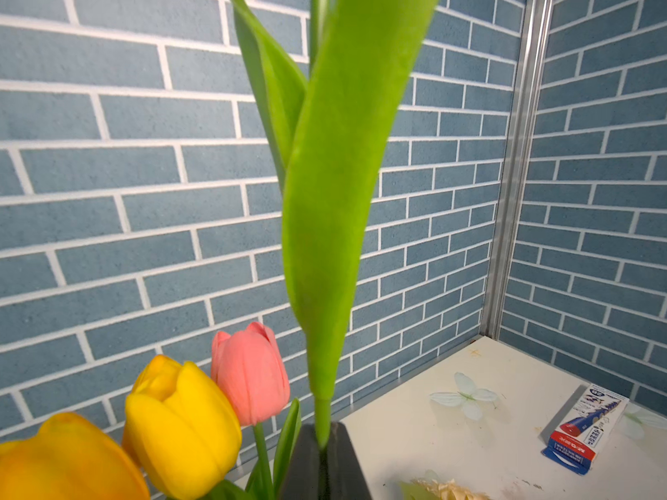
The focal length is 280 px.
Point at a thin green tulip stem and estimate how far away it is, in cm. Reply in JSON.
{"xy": [320, 403], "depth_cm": 7.8}
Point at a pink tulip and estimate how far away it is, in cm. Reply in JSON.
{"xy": [248, 370], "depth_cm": 12.2}
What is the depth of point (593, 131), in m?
0.49
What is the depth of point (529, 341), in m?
0.65
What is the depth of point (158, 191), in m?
0.29
